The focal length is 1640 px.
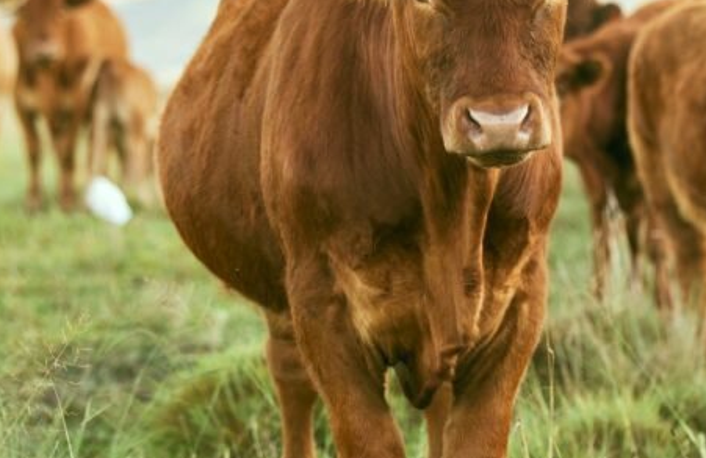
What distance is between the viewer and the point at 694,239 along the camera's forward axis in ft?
31.9

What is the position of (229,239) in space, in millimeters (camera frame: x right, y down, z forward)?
(-409, 36, 5476)

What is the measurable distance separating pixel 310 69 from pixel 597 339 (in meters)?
3.22

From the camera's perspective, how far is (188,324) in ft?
30.7

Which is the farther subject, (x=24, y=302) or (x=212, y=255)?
(x=24, y=302)

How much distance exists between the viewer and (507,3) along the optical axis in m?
4.01

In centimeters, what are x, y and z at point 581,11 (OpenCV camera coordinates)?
(192, -183, 1371)

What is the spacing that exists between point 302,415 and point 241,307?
4765 millimetres

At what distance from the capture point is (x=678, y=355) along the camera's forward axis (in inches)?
303

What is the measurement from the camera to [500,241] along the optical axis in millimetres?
4453

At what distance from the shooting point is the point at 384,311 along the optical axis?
4.44 metres

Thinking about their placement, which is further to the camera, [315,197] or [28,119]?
[28,119]

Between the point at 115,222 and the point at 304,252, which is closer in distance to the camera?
the point at 304,252

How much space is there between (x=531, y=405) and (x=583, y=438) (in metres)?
0.60

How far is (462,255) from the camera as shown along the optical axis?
4.35 meters

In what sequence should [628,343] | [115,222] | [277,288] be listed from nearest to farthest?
1. [277,288]
2. [628,343]
3. [115,222]

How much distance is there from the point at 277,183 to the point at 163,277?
726 centimetres

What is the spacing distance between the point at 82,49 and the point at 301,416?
1358 cm

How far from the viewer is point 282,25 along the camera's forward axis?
5184mm

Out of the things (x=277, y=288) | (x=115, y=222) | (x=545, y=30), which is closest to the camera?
(x=545, y=30)

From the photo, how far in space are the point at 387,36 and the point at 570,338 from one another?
3663mm

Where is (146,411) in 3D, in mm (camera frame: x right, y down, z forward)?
(-891, 792, 7142)

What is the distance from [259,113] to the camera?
17.0 ft
